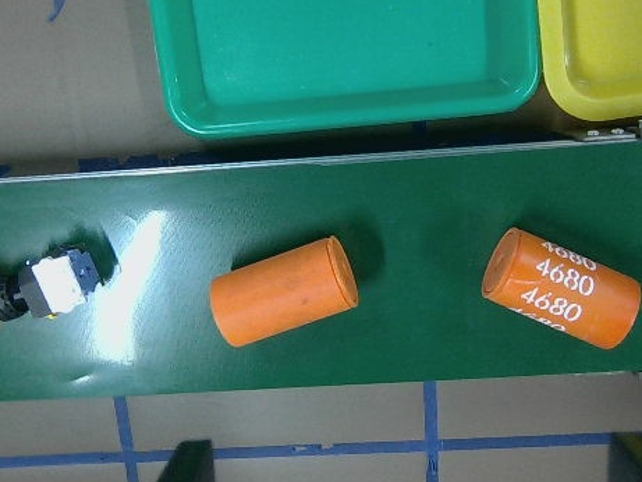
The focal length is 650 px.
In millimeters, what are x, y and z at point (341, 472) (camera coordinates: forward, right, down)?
(529, 17, 187)

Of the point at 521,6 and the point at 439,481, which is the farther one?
the point at 439,481

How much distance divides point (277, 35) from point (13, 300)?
241 millimetres

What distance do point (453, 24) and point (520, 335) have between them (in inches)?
8.34

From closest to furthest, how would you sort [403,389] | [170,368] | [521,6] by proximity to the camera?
[521,6], [170,368], [403,389]

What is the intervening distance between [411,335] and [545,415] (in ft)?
0.523

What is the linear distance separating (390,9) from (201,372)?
10.85 inches

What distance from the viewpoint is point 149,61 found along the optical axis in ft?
1.505

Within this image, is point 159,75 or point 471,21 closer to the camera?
point 471,21

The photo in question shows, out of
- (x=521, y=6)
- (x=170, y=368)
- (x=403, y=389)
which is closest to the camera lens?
(x=521, y=6)

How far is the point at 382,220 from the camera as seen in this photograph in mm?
403

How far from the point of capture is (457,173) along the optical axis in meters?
0.390

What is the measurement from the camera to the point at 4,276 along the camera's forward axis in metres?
0.431

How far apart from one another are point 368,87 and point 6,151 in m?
0.269

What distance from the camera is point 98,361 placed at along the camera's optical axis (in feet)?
1.461

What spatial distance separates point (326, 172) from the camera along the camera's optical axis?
39.8cm

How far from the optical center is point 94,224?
421 millimetres

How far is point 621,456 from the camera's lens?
13.5 cm

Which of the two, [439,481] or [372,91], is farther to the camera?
[439,481]

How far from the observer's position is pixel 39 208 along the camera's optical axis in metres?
0.422

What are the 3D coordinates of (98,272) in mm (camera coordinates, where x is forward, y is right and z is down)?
(429, -144, 20)

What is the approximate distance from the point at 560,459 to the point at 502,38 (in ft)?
1.073

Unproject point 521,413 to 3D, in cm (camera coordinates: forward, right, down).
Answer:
(50.1, 15.6, 13.4)
